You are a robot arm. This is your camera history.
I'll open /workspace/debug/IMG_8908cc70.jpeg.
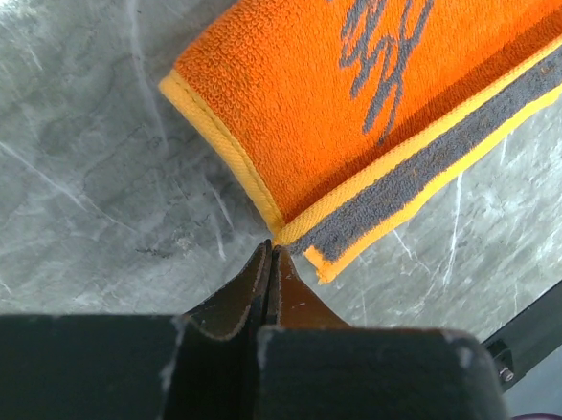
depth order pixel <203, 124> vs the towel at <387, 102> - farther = towel at <387, 102>
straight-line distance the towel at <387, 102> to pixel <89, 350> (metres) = 0.14
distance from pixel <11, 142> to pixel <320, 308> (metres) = 0.10
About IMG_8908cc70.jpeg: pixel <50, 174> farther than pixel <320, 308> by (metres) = 0.03
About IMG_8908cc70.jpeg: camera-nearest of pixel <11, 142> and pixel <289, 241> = pixel <11, 142>
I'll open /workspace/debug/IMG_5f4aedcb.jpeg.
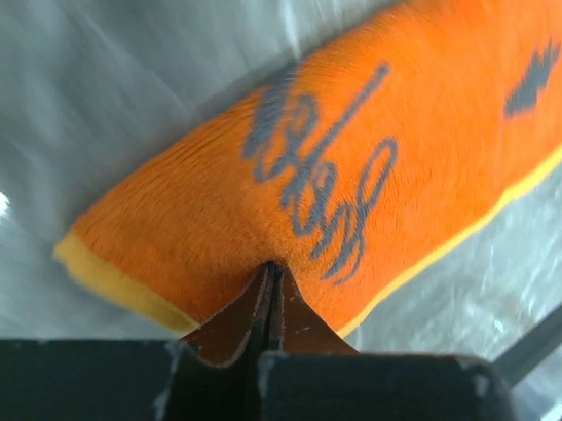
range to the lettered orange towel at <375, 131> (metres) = 0.14
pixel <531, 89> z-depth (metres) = 0.16
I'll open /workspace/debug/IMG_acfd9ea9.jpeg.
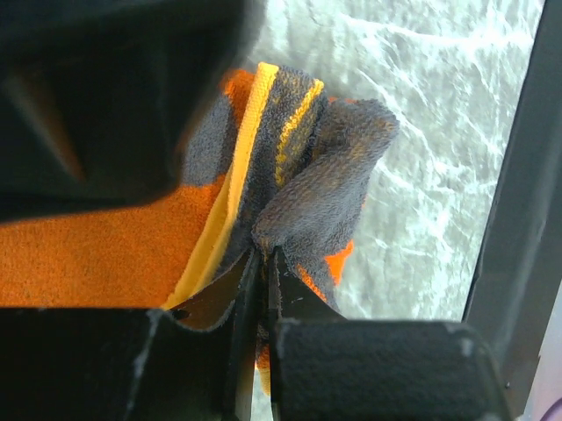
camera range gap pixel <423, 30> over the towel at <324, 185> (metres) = 0.04
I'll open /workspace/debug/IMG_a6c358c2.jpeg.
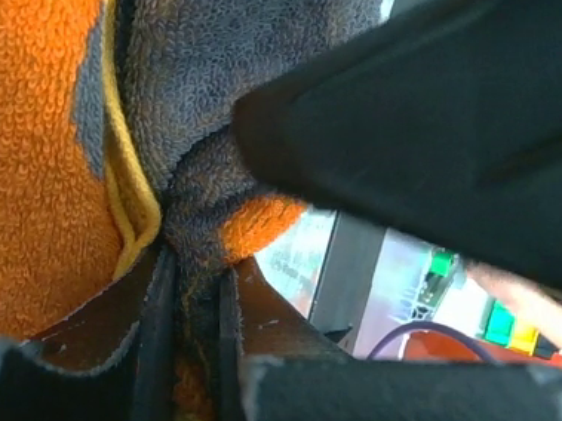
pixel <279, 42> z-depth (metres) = 0.11
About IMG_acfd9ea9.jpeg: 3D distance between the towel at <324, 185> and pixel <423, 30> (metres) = 0.11
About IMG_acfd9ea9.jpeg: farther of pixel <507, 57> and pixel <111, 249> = pixel <507, 57>
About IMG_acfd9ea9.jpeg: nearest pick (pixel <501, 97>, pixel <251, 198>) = pixel <251, 198>
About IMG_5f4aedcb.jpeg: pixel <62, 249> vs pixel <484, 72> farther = pixel <484, 72>
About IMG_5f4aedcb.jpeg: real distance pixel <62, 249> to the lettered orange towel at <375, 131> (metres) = 0.10
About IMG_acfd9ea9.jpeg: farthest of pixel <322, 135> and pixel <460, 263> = pixel <460, 263>
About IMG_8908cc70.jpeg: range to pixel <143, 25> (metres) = 0.11
